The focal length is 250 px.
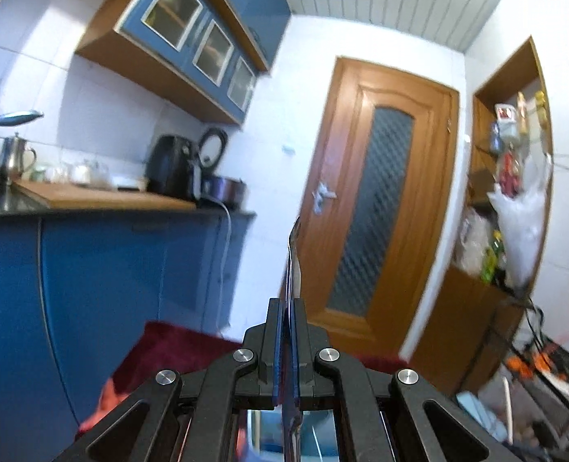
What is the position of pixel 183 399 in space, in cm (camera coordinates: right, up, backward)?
(-3.2, -5.2, -6.1)

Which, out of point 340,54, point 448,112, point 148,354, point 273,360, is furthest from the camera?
point 340,54

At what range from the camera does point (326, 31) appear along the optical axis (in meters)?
1.36

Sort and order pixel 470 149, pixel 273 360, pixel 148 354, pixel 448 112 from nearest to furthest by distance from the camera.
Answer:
pixel 273 360, pixel 148 354, pixel 470 149, pixel 448 112

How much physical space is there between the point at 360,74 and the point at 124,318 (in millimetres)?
1748

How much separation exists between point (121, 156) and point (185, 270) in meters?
0.65

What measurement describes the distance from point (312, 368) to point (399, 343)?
161.3 cm

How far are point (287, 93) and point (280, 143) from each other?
13.97 inches

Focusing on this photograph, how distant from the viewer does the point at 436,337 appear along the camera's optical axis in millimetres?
1030

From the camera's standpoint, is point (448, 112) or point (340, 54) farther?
point (340, 54)

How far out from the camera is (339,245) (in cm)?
141.8

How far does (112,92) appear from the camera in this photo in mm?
790

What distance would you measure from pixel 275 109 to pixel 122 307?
138.3 cm

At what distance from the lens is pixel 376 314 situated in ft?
4.58

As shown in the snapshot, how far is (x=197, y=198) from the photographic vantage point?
1058 mm

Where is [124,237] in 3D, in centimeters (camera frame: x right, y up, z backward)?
(-43.6, -1.3, -58.3)

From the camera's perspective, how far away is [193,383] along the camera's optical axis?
0.07 metres

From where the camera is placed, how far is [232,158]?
5.066 feet

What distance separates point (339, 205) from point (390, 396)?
1387 mm

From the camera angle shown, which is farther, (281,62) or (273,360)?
(281,62)

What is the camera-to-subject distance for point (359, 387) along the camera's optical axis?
2.42 inches

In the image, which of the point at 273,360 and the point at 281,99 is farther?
the point at 281,99

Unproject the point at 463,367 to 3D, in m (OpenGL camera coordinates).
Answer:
(0.724, -0.543, -0.707)
